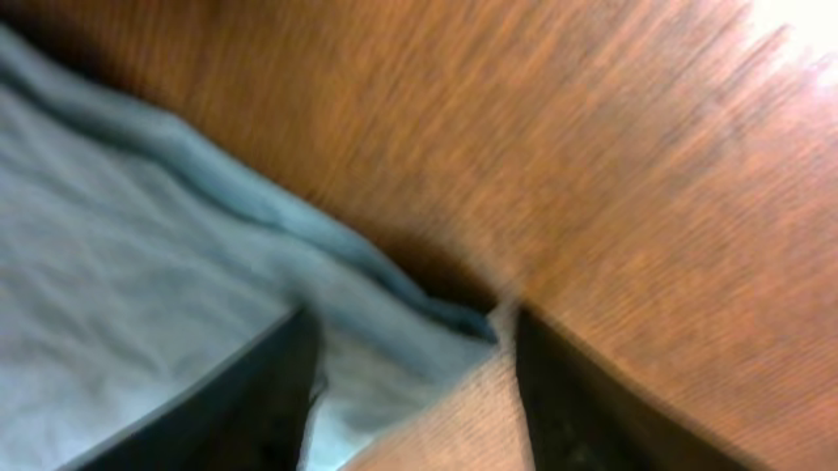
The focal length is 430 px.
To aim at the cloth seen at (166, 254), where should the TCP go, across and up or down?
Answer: The alignment correction needed for the cloth in the gripper's frame is 2.0 in to the left and 1.2 in up.
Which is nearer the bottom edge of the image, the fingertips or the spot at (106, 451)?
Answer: The spot at (106, 451) is closer to the bottom edge than the fingertips.
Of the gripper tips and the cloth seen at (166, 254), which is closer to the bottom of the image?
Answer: The gripper tips are nearer the bottom of the image than the cloth seen at (166, 254).
